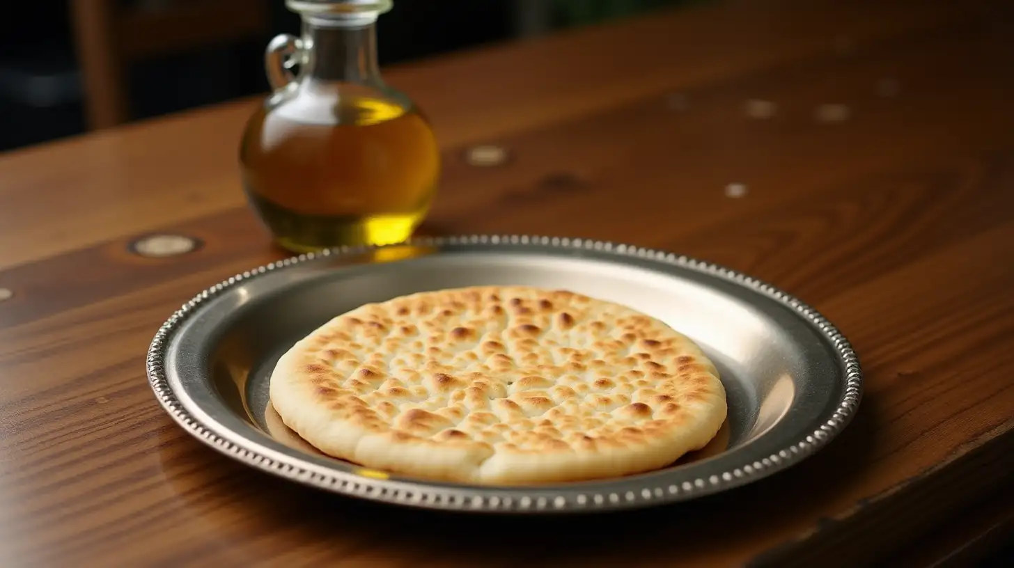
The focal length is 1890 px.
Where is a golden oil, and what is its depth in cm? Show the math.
Location: (340, 175)
Endpoints: (244, 181), (439, 168)
Size in pixels = √((439 - 244)² + (181 - 168)²) = 195 px
Actual size ≈ 10.0 cm
Depth = focal length · actual size / size in pixels = 1890 · 10.0 / 195 = 96.9 cm
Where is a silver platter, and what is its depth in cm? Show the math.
Location: (664, 286)
Endpoints: (152, 352), (857, 372)
Size in pixels = √((857 - 152)² + (372 - 352)²) = 705 px
Actual size ≈ 31.7 cm
Depth = focal length · actual size / size in pixels = 1890 · 31.7 / 705 = 85.0 cm
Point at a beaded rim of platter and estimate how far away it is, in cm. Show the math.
Location: (531, 493)
Endpoints: (156, 397), (856, 407)
Size in pixels = √((856 - 156)² + (407 - 397)²) = 700 px
Actual size ≈ 26.5 cm
Depth = focal length · actual size / size in pixels = 1890 · 26.5 / 700 = 71.5 cm
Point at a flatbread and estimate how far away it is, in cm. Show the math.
Location: (498, 388)
Endpoints: (271, 383), (721, 392)
Size in pixels = √((721 - 271)² + (392 - 383)²) = 450 px
Actual size ≈ 19.0 cm
Depth = focal length · actual size / size in pixels = 1890 · 19.0 / 450 = 79.8 cm
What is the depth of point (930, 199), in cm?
112.5
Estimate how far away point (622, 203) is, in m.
1.113
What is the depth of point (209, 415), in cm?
75.5
